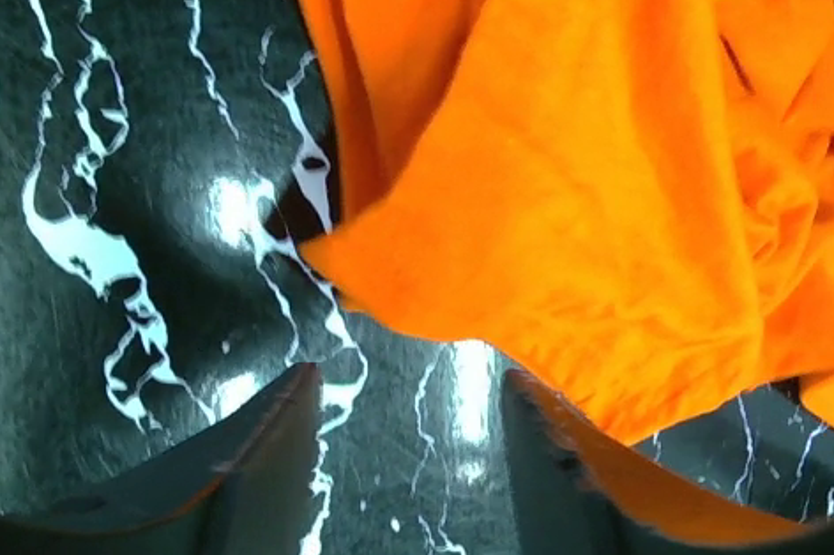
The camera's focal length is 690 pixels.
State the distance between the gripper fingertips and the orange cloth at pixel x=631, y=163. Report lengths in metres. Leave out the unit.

0.109

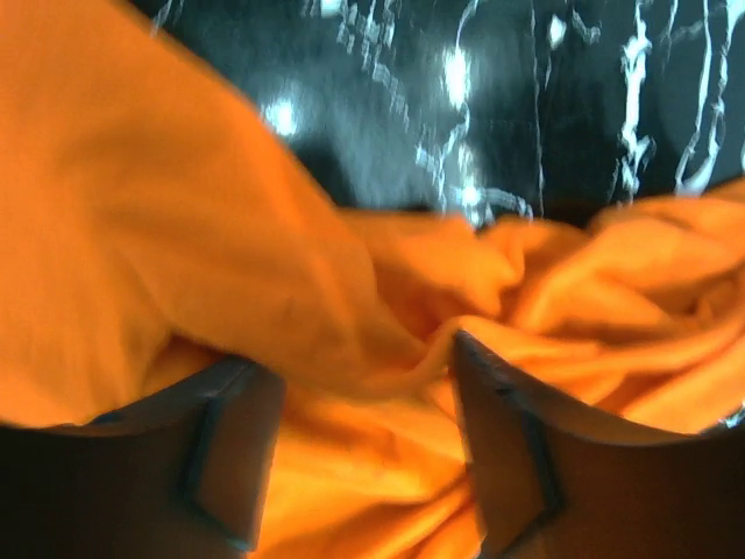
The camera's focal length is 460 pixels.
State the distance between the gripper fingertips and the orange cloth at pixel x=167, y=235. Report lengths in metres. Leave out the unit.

0.070

